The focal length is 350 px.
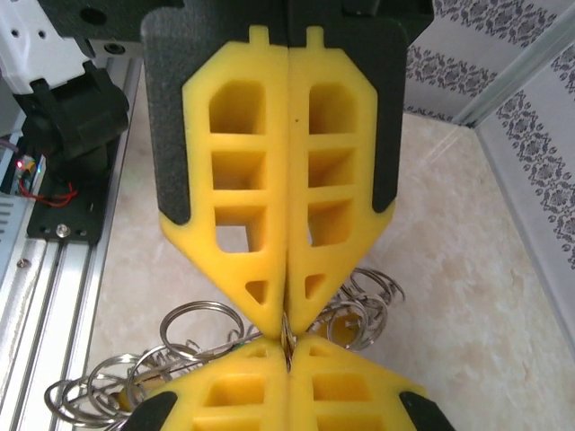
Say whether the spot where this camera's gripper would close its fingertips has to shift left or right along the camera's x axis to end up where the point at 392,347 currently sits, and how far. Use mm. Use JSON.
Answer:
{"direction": "right", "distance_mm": 138}

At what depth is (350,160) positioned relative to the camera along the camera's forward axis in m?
0.081

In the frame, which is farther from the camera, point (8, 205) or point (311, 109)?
point (8, 205)

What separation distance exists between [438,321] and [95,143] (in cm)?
49.6

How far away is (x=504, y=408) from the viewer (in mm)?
480

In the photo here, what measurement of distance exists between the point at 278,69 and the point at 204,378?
63mm

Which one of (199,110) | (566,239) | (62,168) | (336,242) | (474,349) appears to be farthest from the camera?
(566,239)

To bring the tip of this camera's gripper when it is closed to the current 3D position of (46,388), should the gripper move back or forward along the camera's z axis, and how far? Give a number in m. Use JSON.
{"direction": "forward", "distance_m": 0.231}

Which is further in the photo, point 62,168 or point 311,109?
point 62,168

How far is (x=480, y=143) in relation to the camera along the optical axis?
0.786 meters

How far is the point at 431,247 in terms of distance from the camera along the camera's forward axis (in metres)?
0.579

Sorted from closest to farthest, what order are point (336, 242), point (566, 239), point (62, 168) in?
point (336, 242) → point (62, 168) → point (566, 239)

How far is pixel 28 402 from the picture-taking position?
0.315 metres

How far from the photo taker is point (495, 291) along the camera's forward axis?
1.906ft

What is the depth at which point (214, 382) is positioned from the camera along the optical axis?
68mm

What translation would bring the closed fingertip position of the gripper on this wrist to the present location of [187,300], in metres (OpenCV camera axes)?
(-0.116, 0.058, 0.313)

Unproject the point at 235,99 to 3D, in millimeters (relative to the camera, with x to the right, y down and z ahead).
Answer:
(-11, -25, 74)

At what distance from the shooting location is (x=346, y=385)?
71 millimetres

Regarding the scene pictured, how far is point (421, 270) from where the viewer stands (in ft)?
1.799

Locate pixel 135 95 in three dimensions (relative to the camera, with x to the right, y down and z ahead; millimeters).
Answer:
(-227, -184, 523)

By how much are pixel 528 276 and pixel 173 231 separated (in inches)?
28.54

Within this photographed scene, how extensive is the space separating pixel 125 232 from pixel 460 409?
0.482m

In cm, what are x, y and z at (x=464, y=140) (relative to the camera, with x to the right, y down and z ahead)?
(38.7, -17.3, 77.0)

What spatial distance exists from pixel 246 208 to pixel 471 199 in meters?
0.701

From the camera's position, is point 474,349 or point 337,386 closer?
point 337,386

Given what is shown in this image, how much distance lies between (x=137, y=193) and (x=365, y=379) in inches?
17.19

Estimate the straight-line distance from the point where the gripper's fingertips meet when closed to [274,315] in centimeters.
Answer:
1.8
